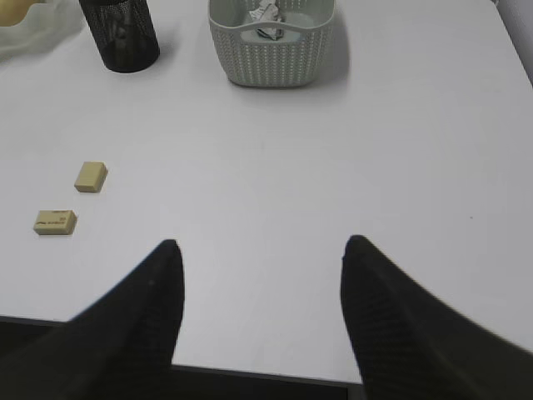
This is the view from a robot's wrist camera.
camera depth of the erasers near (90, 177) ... 42.1 cm
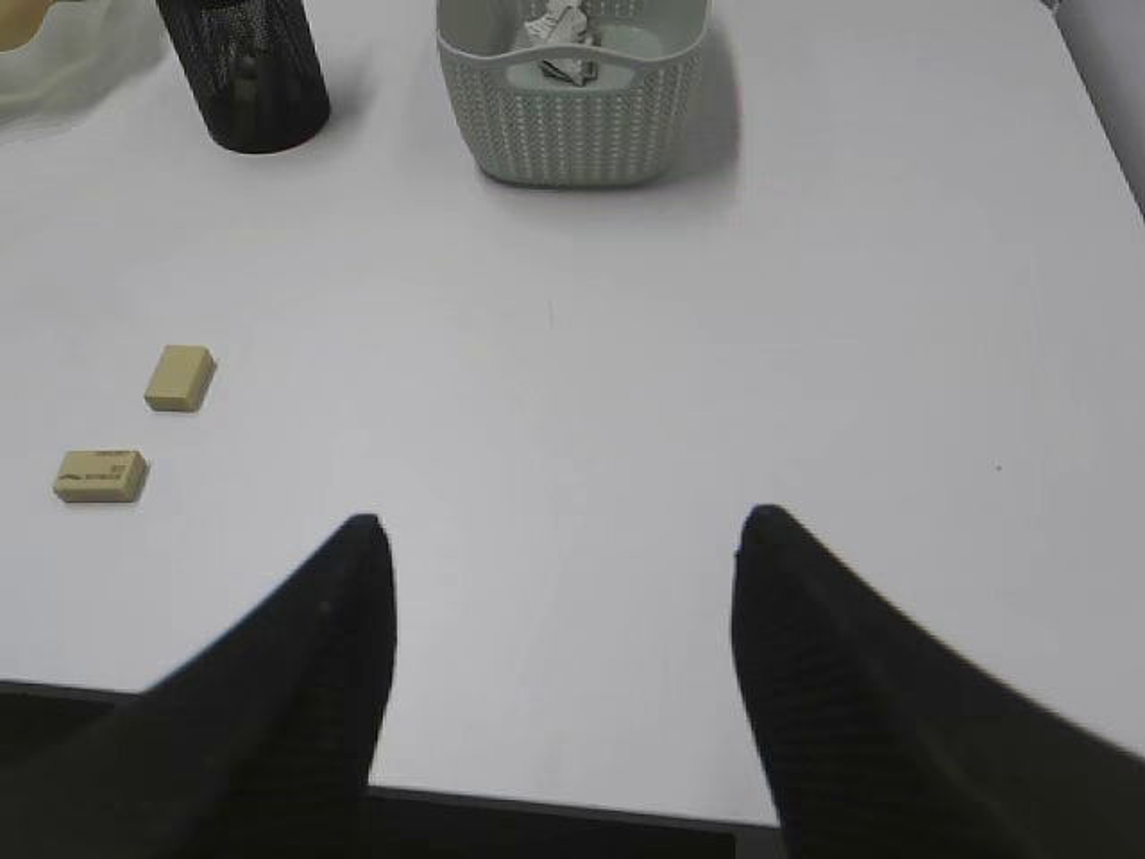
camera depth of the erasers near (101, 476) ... 38.6 cm
